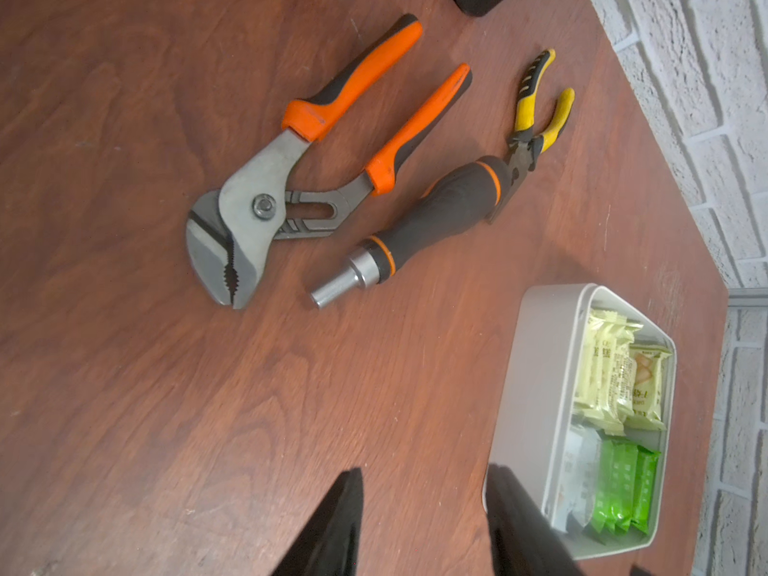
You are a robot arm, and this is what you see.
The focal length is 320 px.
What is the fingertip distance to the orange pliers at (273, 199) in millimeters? 130 mm
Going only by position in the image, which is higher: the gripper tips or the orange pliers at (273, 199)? the orange pliers at (273, 199)
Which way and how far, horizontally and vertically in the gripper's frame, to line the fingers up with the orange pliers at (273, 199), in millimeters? left 73 mm / up 56 mm
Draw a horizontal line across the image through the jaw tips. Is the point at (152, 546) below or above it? below
